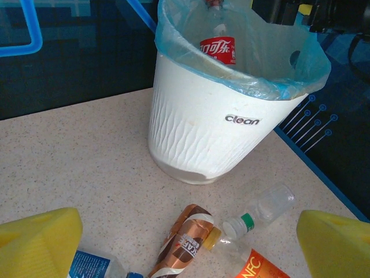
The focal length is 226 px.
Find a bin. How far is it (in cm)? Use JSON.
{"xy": [196, 139], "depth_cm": 36.0}
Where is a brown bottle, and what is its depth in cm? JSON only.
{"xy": [184, 246], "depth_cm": 35.5}
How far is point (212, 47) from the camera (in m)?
0.381
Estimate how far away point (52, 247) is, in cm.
7.6
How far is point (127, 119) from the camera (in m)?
0.555
